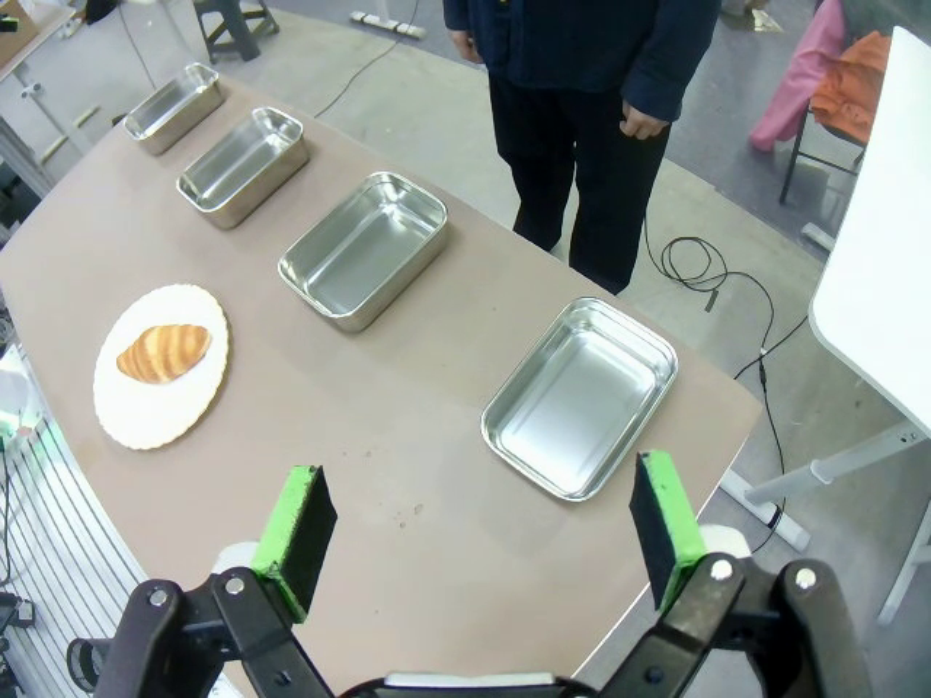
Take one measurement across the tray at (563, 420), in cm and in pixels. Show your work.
Real size ≈ 13.6 cm
Opposite edges: (527, 357), (634, 437)
Size in the image = sqrt((634 - 527)^2 + (437 - 357)^2) = 134 px
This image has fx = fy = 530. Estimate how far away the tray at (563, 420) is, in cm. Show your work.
Depth = focal length * real size / size in the image = 530 * 13.6 / 134 = 53.8 cm
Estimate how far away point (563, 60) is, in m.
0.706
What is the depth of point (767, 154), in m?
1.772
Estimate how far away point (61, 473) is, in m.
0.706
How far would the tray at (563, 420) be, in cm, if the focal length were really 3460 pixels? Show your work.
Depth = focal length * real size / size in the image = 3460 * 13.6 / 134 = 351.2 cm
